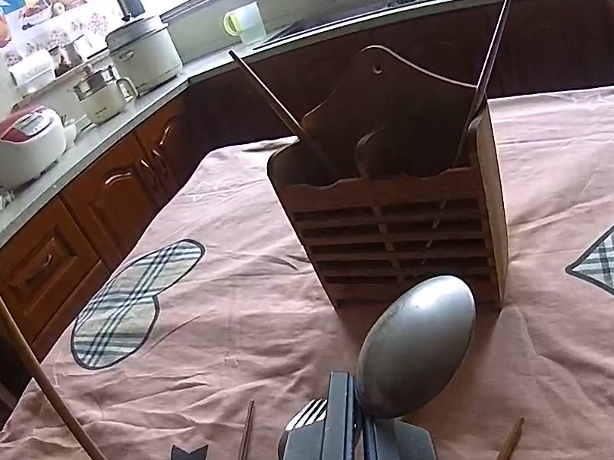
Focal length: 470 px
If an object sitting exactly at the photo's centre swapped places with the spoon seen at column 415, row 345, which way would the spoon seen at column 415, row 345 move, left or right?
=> left
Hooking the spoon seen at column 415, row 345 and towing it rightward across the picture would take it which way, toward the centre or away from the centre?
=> away from the centre
